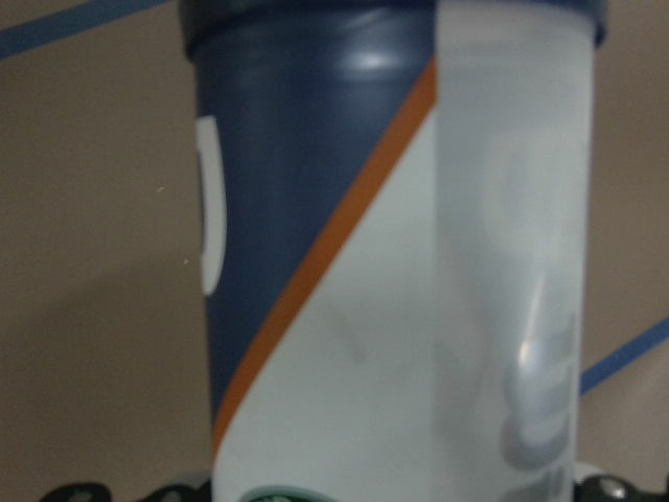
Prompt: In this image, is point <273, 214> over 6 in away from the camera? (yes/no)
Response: No.

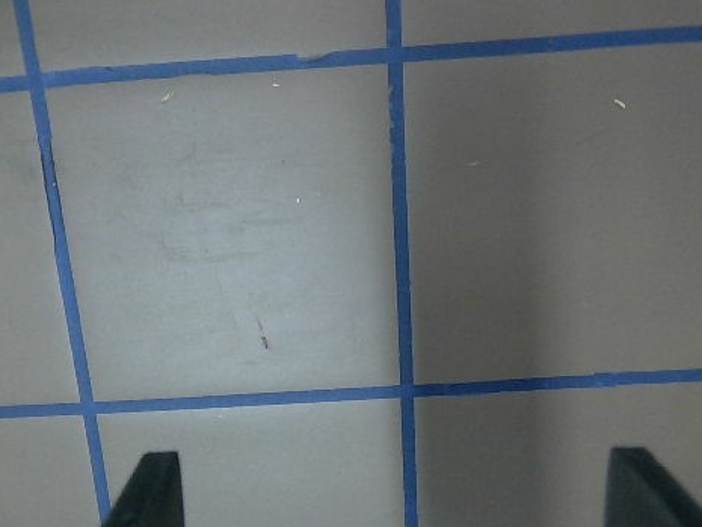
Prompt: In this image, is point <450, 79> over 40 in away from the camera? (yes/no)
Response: No.

